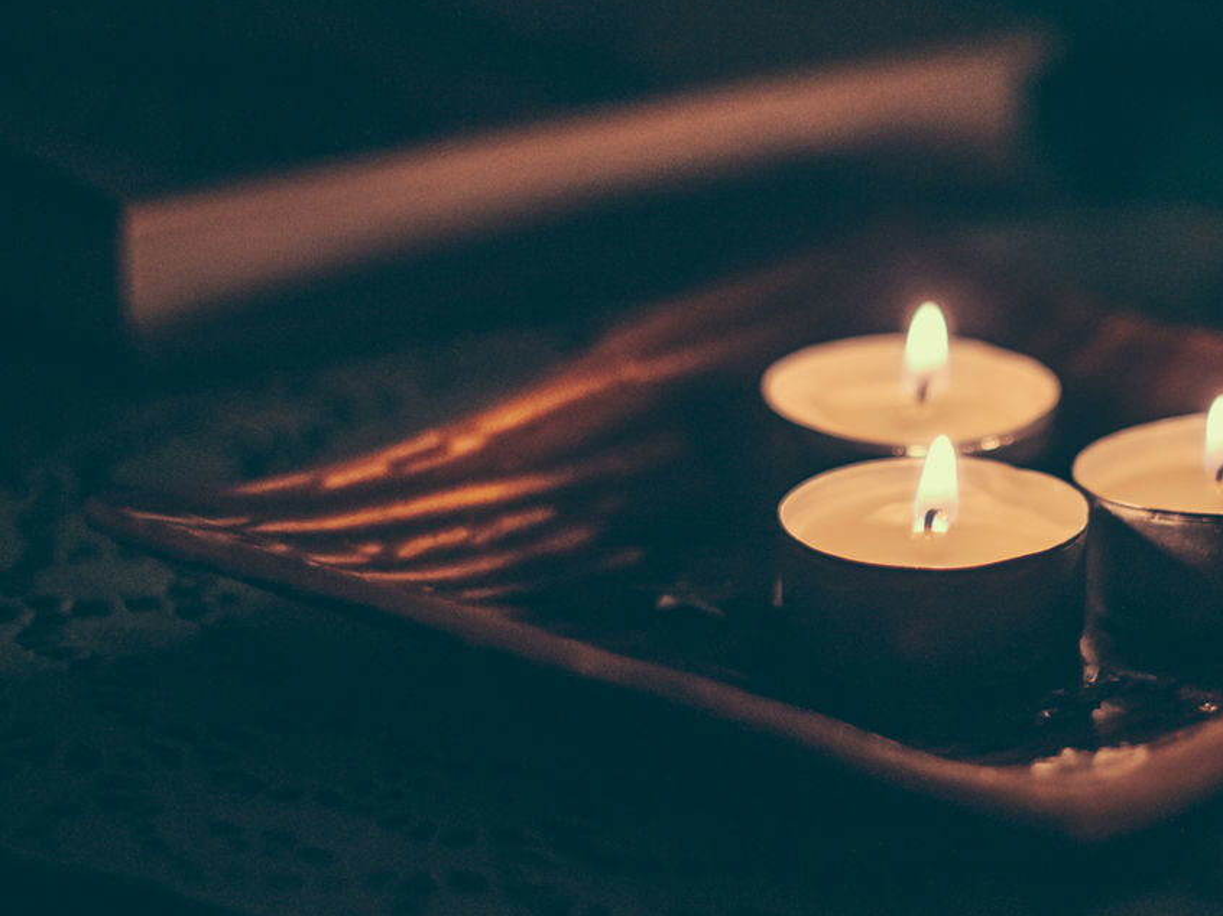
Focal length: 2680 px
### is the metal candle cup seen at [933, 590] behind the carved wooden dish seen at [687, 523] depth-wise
no

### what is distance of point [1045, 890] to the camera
about 31.0 cm

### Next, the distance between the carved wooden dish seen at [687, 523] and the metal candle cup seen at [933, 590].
about 7.1 cm

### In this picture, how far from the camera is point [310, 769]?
about 33.8 cm

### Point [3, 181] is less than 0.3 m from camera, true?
no

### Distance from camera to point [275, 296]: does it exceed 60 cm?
no

